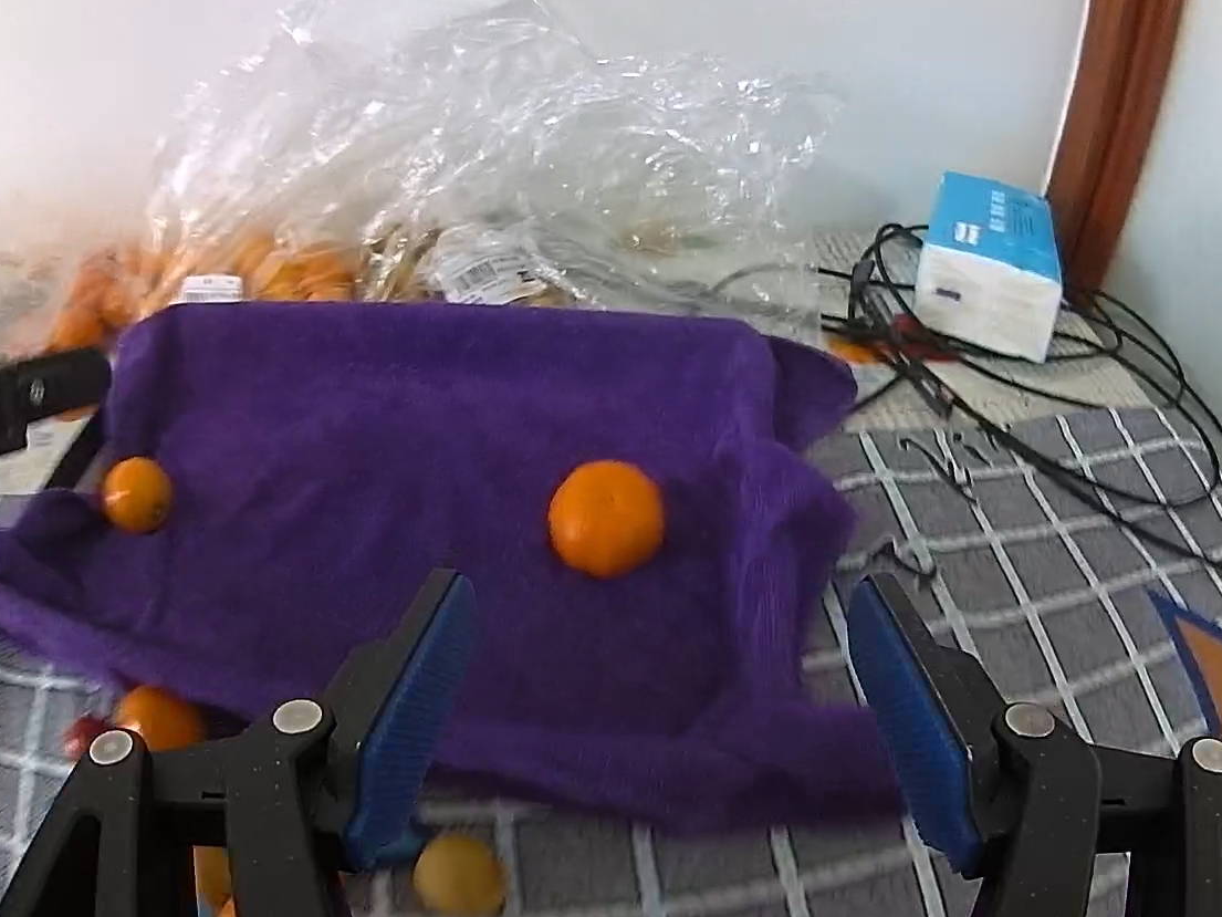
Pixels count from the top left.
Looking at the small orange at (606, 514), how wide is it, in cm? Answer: 4.1 centimetres
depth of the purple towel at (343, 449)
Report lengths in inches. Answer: 11.5 inches
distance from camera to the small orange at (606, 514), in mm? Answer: 234 millimetres
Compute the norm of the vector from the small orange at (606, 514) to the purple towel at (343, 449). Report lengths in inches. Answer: 5.5 inches
